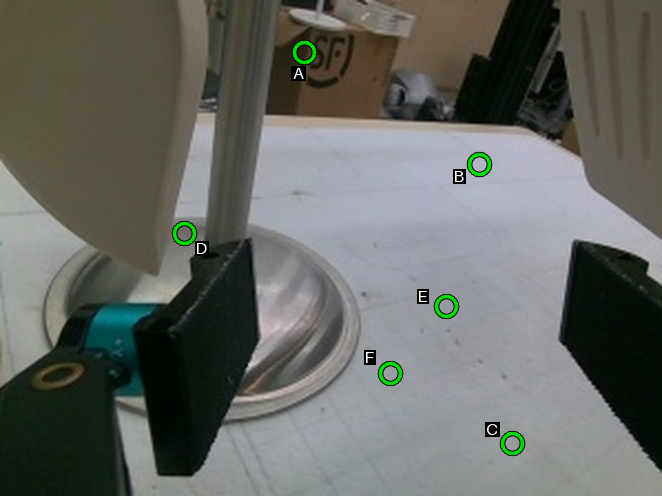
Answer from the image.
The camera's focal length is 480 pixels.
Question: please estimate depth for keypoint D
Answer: Roughly 291 mm.

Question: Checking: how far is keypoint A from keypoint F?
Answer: ~1612 mm

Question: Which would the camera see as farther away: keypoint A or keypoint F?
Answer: Keypoint A is farther.

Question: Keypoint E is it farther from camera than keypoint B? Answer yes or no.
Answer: no

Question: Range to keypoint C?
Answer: Close to 214 mm.

